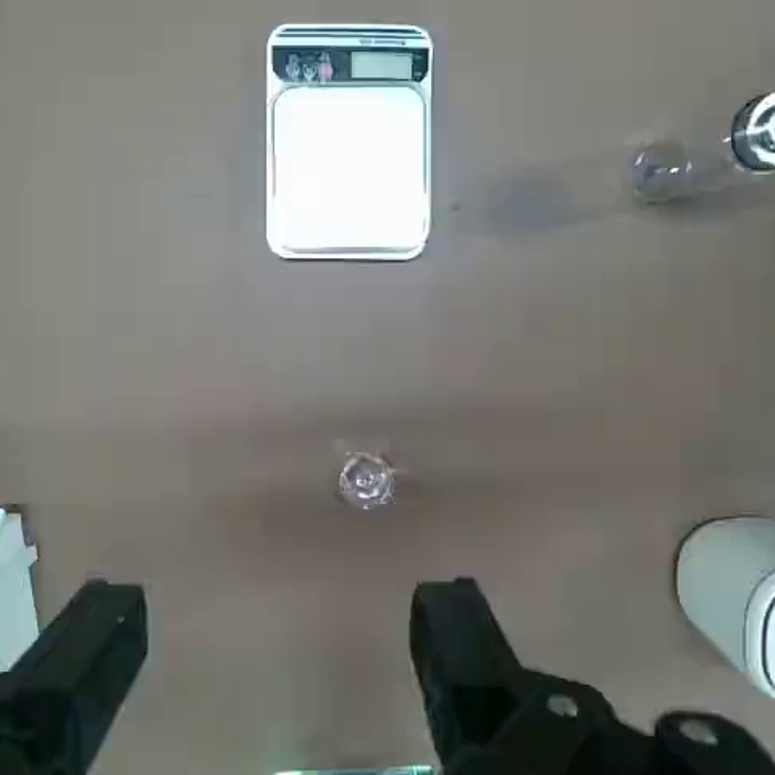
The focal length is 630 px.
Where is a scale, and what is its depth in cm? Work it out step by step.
Position in the image: (347, 84)
Endpoints: (266, 141), (429, 143)
Span in pixels = sqrt((429 - 266)**2 + (143 - 141)**2) = 163 px
Actual span ~ 14.6 cm
Depth = focal length * actual span / span in pixels = 630 * 14.6 / 163 = 56.4 cm
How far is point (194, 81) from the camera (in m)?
0.574
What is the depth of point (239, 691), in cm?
67.8
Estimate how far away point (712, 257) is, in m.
0.606
